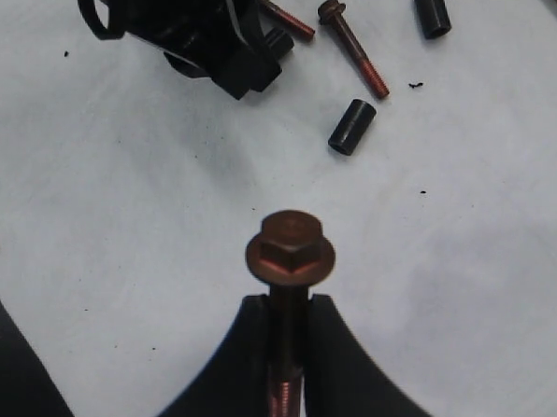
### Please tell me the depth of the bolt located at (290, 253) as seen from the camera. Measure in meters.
around 0.090 meters

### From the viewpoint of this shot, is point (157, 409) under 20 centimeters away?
no

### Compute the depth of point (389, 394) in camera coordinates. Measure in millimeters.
around 74 millimeters

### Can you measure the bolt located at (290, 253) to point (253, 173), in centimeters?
around 21.4 centimeters

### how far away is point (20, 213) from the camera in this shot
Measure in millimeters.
around 299 millimeters

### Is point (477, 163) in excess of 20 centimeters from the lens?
yes

